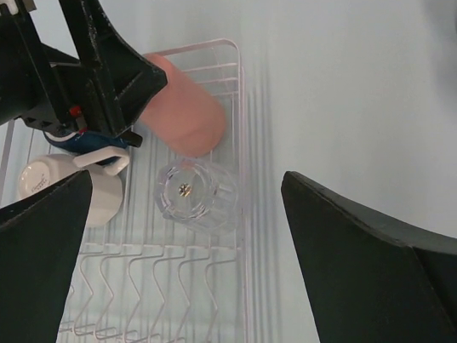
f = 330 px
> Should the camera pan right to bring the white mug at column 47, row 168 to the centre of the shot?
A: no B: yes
A
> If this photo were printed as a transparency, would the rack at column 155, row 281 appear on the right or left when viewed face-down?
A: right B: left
A
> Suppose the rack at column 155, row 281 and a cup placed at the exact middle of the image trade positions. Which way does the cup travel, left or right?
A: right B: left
B
